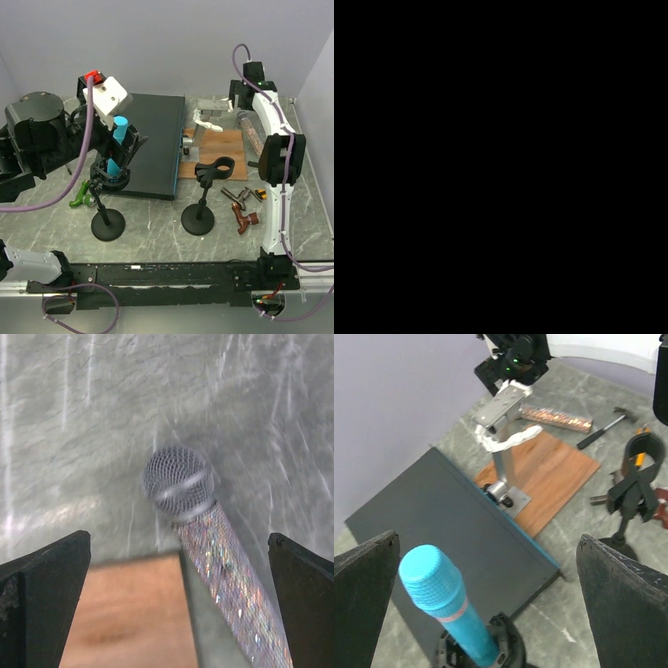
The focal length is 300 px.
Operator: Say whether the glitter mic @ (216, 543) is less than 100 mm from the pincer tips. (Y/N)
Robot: Y
